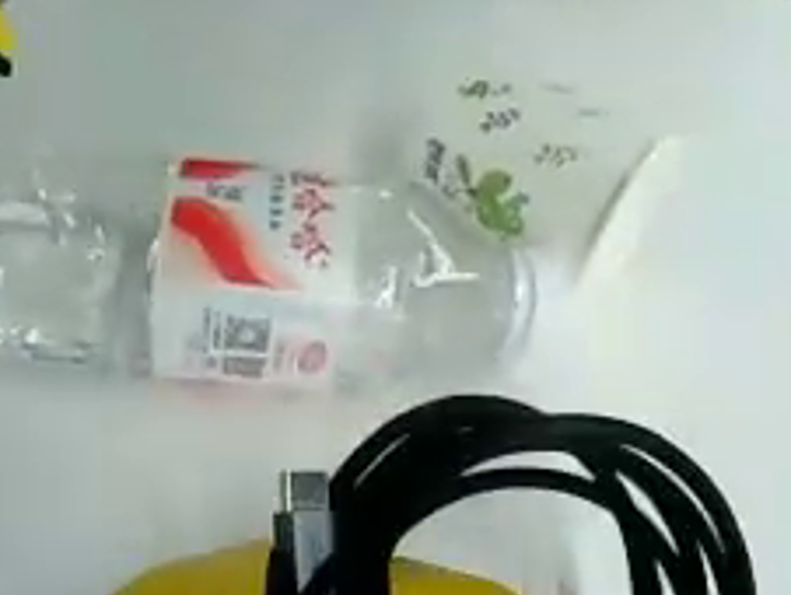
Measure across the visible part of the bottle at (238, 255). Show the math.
Physical size ≈ 5.7 cm
Edge pixels: (227, 380), (247, 161)
Size in pixels = sqrt((247 - 227)^2 + (380 - 161)^2) = 220 px
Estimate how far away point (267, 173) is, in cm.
19.4
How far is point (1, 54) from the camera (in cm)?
15.1
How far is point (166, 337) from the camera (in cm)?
17.7
